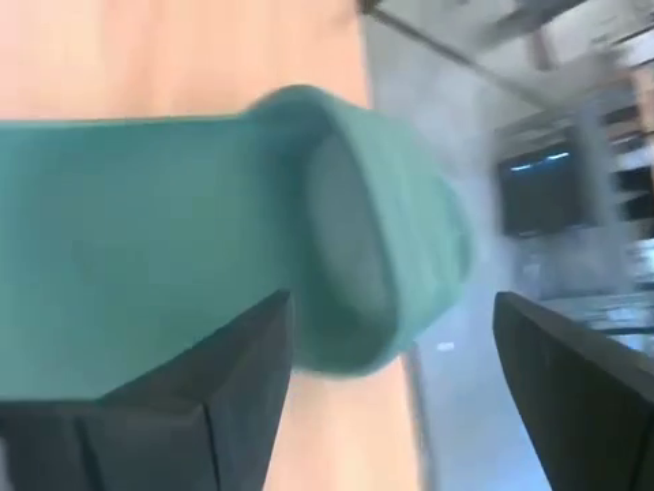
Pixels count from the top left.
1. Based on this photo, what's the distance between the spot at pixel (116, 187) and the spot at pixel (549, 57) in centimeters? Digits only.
394.7
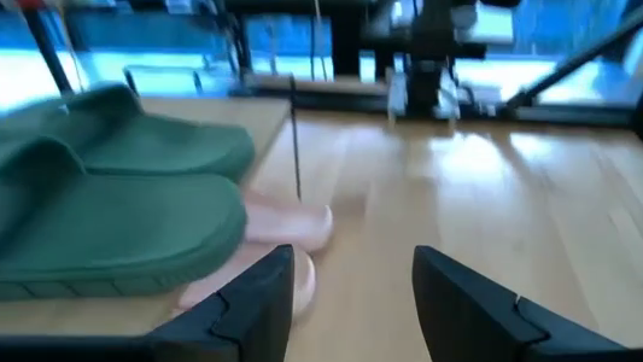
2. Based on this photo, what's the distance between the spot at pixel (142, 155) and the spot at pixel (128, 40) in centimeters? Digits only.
243.9
